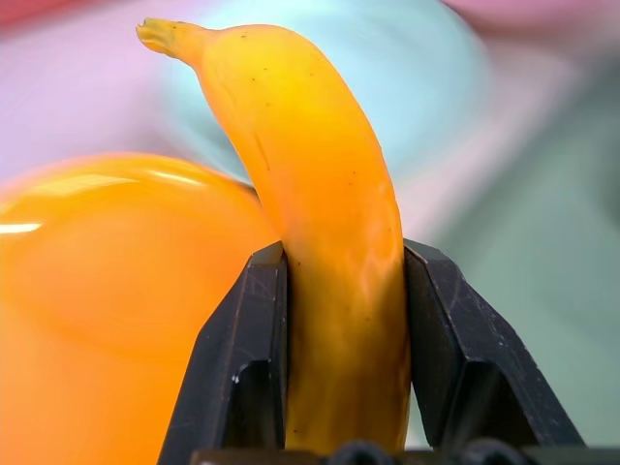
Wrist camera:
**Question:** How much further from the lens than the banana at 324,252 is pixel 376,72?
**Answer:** By about 16.8 cm.

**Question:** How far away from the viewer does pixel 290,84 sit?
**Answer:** I'd say 8.6 cm.

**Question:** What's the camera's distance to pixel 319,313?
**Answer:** Roughly 7.6 cm.

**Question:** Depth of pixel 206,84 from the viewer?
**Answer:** The depth is 9.8 cm.

